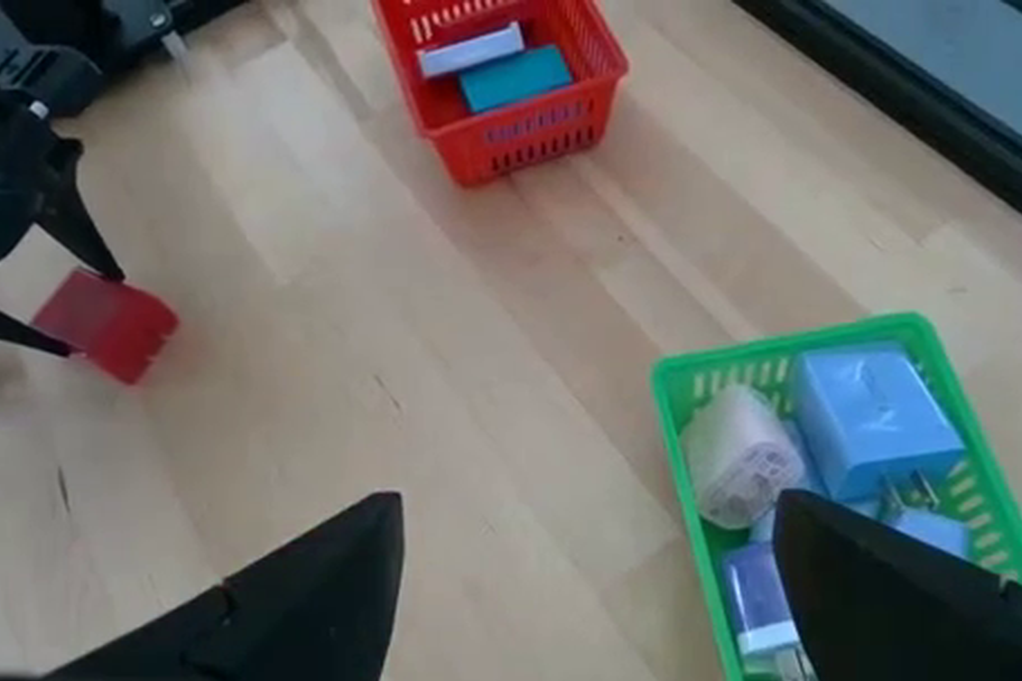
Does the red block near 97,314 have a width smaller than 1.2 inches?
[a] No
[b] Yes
[a] No
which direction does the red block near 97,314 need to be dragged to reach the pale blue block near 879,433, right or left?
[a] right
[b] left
[a] right
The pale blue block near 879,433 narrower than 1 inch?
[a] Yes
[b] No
[b] No
